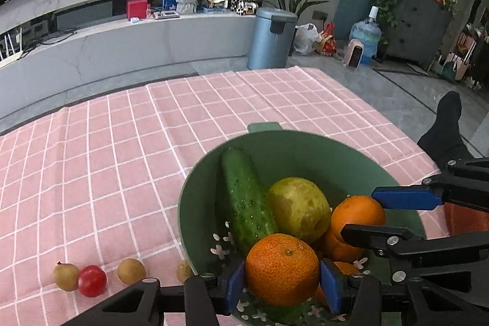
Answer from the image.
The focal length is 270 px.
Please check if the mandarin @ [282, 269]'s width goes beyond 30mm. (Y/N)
Y
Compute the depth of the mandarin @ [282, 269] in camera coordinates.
That's 137mm.
